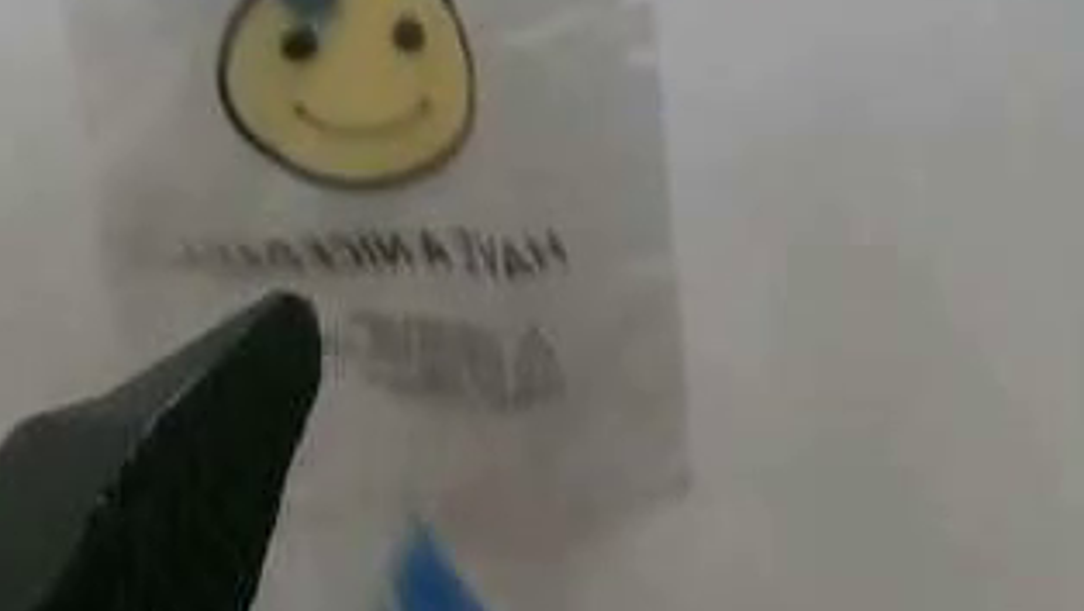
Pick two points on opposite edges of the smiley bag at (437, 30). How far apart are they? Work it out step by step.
True span ~ 28.2 cm
Opposite edges: (76, 60), (650, 13)
Apparent span = sqrt((650 - 76)**2 + (60 - 13)**2) = 576 px
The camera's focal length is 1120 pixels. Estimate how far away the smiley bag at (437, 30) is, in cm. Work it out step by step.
Distance = focal length * true span / apparent span = 1120 * 28.2 / 576 = 54.8 cm
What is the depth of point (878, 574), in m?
0.61
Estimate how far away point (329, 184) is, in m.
0.55
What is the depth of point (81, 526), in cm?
8.2
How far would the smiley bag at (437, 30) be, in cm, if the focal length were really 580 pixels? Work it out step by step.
Distance = focal length * true span / apparent span = 580 * 28.2 / 576 = 28.4 cm
